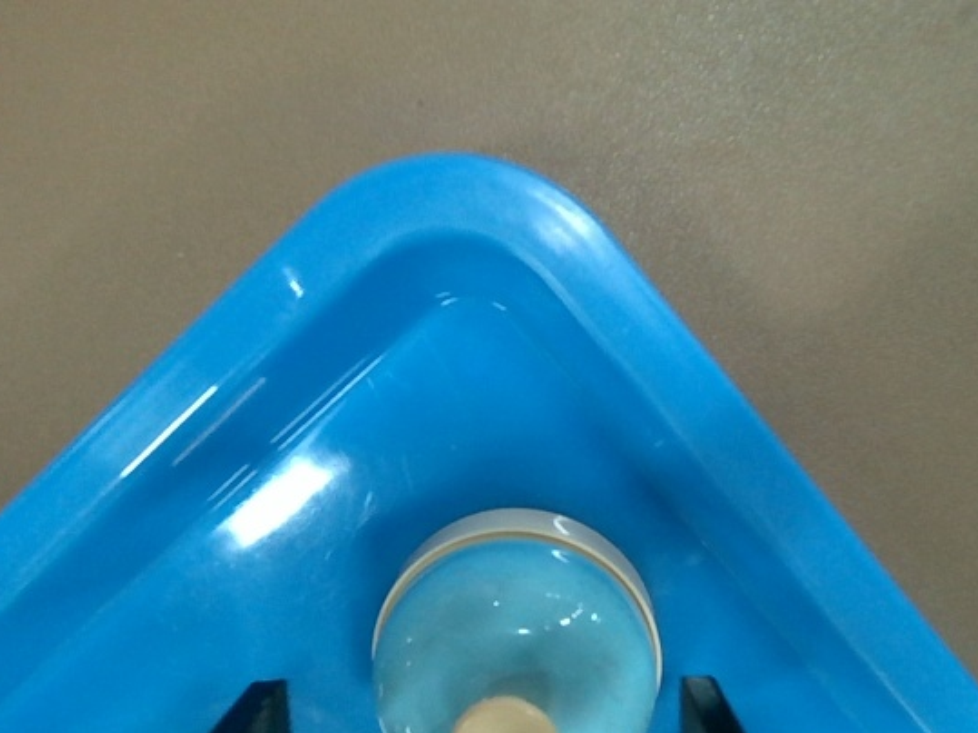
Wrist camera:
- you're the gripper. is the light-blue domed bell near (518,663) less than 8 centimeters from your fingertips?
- Yes
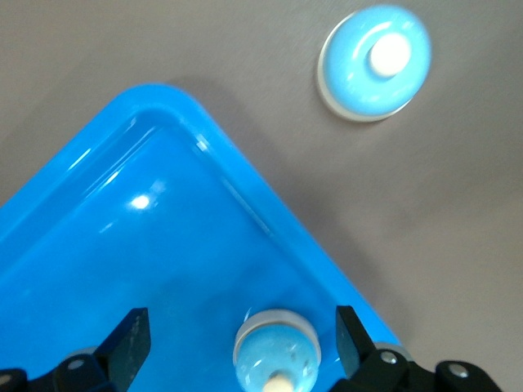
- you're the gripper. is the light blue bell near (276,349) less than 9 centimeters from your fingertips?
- Yes
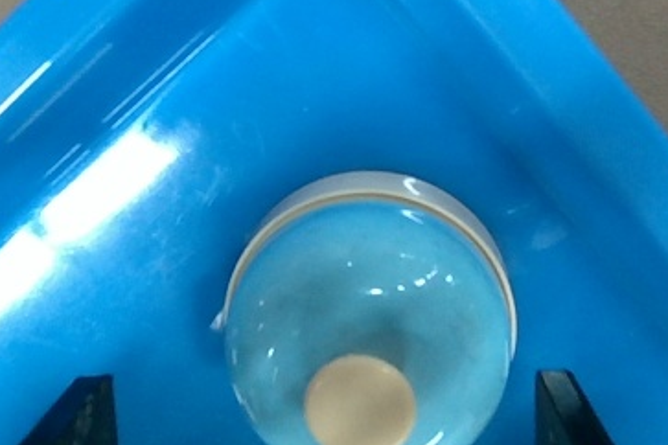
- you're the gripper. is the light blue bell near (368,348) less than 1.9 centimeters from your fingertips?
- No
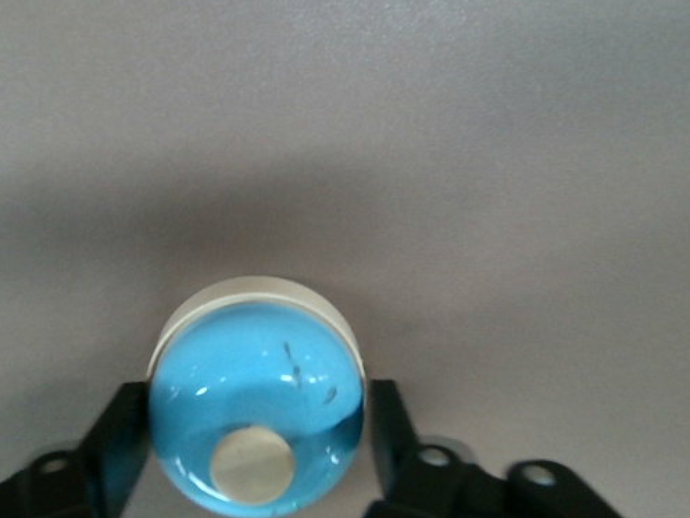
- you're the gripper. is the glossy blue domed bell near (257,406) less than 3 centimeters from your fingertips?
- No
